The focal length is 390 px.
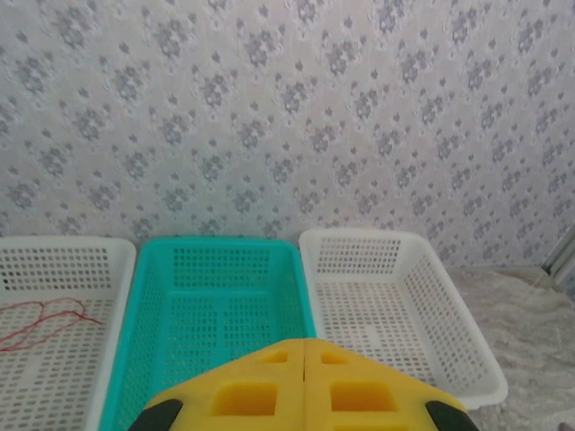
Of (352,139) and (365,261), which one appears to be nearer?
(352,139)

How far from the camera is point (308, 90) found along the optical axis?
576 mm

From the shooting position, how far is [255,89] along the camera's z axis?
1.847ft

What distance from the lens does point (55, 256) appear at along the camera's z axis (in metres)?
0.637

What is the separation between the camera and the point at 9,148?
562mm

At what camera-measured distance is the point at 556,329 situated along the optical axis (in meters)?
0.766

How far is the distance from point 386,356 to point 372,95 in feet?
1.421

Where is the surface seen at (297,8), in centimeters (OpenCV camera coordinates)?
(1.3, -27.1, 50.4)

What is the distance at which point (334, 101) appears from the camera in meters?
0.593

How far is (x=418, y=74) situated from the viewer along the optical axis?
587mm

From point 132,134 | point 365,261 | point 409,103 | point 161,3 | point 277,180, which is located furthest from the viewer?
point 365,261

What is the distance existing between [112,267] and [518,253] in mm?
882

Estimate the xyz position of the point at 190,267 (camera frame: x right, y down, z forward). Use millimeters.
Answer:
(-171, 92, 691)

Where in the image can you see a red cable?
(48, 316)

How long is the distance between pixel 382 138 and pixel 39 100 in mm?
510

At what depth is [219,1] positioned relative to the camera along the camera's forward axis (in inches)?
19.13

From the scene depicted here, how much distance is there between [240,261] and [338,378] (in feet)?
2.098

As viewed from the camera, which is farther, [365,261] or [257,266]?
[365,261]
